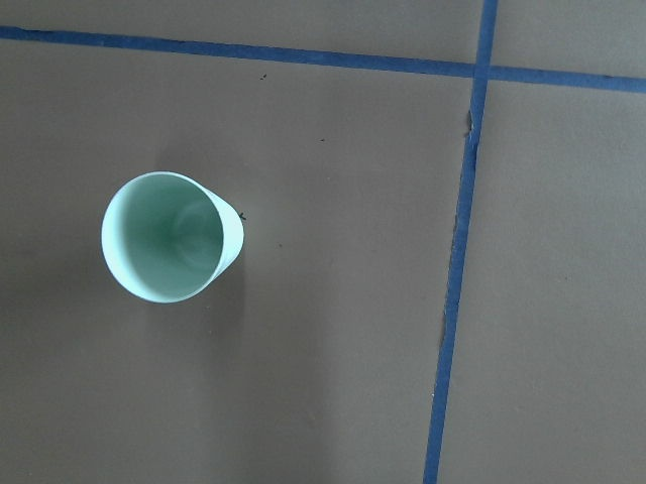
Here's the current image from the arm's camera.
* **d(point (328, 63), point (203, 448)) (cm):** 31.1
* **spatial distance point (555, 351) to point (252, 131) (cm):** 27.8
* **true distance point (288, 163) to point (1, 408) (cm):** 30.5
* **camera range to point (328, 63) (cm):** 34.6
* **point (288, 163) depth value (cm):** 35.1
